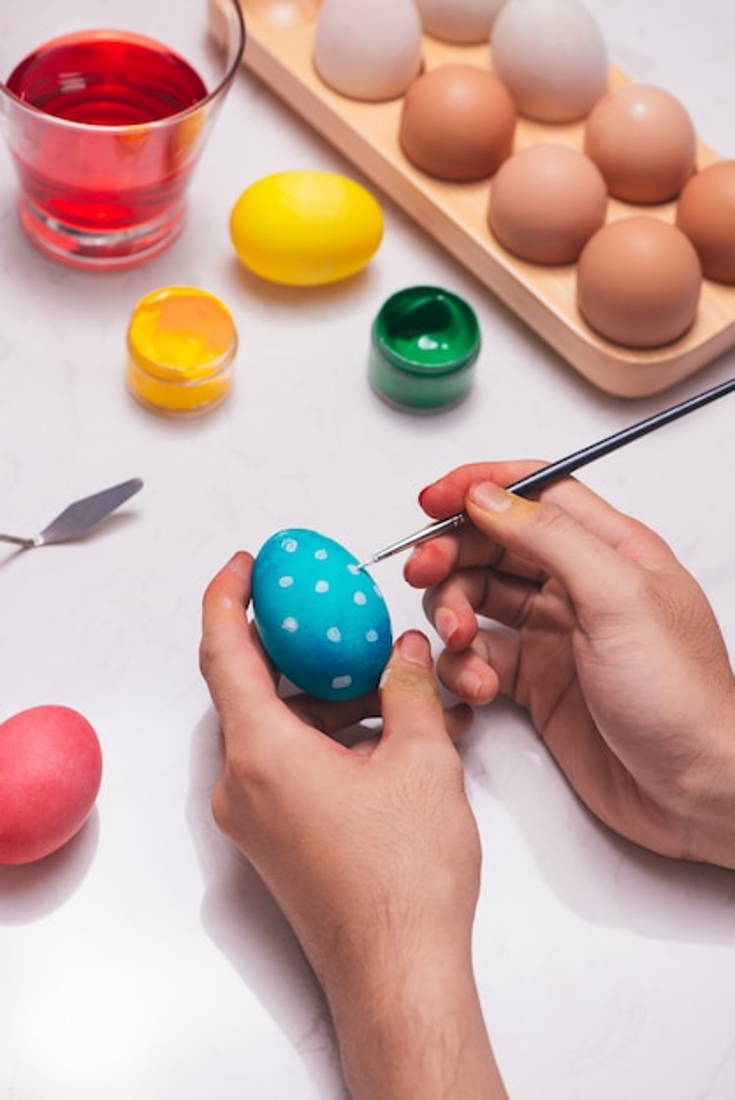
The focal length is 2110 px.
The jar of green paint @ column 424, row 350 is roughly 1.5 inches across.
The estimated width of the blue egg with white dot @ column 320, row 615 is 1.6 inches.
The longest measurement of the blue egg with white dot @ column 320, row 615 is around 2.3 inches.
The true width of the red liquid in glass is 2.9 inches.
